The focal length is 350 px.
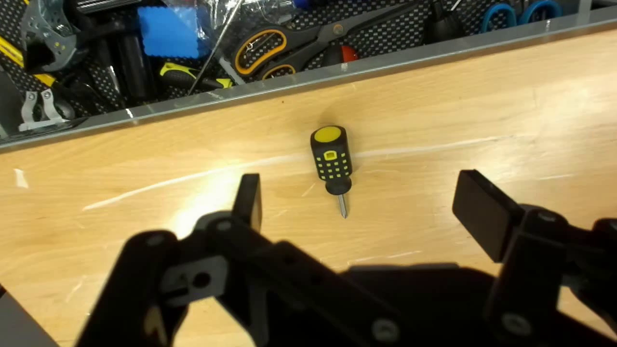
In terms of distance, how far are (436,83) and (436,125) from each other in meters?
0.04

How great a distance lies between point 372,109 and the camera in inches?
13.71

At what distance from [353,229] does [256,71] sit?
0.23 m

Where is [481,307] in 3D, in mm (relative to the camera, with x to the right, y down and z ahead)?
(35, 27, 73)

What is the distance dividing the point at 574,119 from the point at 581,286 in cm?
29.1

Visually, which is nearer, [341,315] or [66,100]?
[341,315]

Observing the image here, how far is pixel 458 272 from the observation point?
9.4 cm

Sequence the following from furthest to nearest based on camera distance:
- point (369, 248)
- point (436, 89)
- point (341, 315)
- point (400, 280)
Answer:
point (369, 248) > point (436, 89) > point (400, 280) > point (341, 315)

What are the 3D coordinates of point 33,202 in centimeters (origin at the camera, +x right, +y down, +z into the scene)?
(-32.4, 3.2, 41.7)

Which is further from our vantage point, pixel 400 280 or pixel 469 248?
pixel 469 248

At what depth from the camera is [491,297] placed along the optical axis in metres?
0.07

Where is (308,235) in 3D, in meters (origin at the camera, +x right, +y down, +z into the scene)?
(-0.001, 0.074, 0.425)

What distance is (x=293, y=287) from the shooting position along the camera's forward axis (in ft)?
0.26

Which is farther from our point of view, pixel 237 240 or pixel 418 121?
pixel 418 121

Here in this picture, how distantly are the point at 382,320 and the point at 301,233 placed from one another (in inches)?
14.13

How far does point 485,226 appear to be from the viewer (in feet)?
0.45

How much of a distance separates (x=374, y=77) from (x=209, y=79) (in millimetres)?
211

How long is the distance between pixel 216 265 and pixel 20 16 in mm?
467

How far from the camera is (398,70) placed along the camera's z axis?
13.27 inches

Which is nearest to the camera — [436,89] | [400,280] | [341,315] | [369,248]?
[341,315]

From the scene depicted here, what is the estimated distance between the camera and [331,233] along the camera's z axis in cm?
42.2

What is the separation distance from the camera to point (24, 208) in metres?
0.42

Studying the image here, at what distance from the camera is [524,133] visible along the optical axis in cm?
34.9
